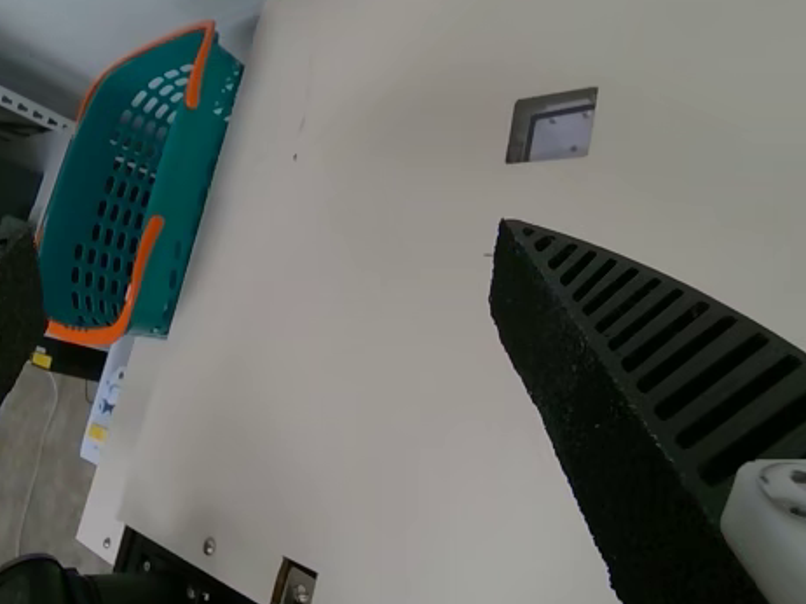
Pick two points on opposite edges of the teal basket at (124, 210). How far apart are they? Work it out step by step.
Real size ≈ 39.5 cm
Edges: (86, 344), (175, 34)
Size in the image = √((175 − 86)² + (344 − 34)²) = 323 px
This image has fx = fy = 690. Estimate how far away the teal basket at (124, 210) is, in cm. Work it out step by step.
Depth = focal length × real size / size in the image = 690 × 39.5 / 323 = 84.4 cm
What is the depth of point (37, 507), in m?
2.256
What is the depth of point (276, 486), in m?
0.550
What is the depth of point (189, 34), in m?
0.825
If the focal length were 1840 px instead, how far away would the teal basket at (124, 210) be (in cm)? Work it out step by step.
Depth = focal length × real size / size in the image = 1840 × 39.5 / 323 = 225.0 cm
